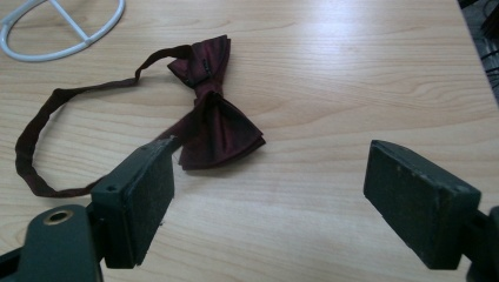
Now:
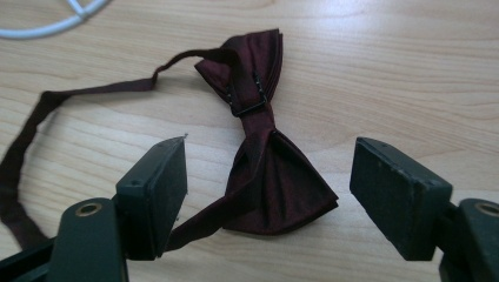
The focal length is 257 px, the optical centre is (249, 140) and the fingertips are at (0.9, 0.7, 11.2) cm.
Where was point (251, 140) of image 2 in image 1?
[200, 100]
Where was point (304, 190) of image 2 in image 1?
[240, 132]
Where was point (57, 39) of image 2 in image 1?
[68, 59]
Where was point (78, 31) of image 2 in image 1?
[84, 52]
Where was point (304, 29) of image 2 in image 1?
[250, 38]
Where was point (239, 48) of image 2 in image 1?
[198, 50]
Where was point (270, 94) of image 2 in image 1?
[218, 75]
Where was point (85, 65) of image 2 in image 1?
[87, 74]
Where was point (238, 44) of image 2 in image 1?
[198, 47]
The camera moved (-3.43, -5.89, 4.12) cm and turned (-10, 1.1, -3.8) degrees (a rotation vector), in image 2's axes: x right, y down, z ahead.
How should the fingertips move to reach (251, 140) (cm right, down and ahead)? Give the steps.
Match in image 1: (200, 100)
Lens distortion: small
Corrected for the turn = (200, 100) rotated by (10, -1.1, 3.8) degrees = (197, 48)
Shift in y = 48 − 140 = -92 px
Pixels from centre = 48 − 140 = -92 px
Depth = (focal length × move down − pixels from centre × move ahead) / shift = (257 × (-5.89) − (-92) × 4.12) / (-92) = (-1513.73 − (-379.04)) / (-92) = -1134.69 / (-92) = 12.3 cm
Right of the camera = (x − centre x) × depth / focal length = (251 − 249) × 12.3 / 257 = 0.1 cm
Down from the camera = (y − centre y) × depth / focal length = (140 − 140) × 12.3 / 257 = 0.0 cm
From the fingertips = (right, down, depth) − fingertips = (0.1, 0.0, 12.3) − (0.9, 0.7, 11.2) = (-0.8, -0.7, 1.1) cm
Is that point where the fingertips would close? maybe
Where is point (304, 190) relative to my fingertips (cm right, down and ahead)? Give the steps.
Match in image 1: (240, 132)
Lens distortion: small
Corrected for the turn = (240, 132) rotated by (10, -1.1, 3.8) degrees = (237, 86)
Shift in y = 86 − 190 = -104 px
Pixels from centre = 86 − 140 = -54 px
Depth = (focal length × move down − pixels from centre × move ahead) / shift = (257 × (-5.89) − (-54) × 4.12) / (-104) = (-1513.73 − (-222.48)) / (-104) = -1291.25 / (-104) = 12.4 cm
Right of the camera = (x − centre x) × depth / focal length = (304 − 249) × 12.4 / 257 = 2.7 cm
Down from the camera = (y − centre y) × depth / focal length = (190 − 140) × 12.4 / 257 = 2.4 cm
From the fingertips = (right, down, depth) − fingertips = (2.7, 2.4, 12.4) − (0.9, 0.7, 11.2) = (1.8, 1.7, 1.2) cm
Is that point where the fingertips would close? no
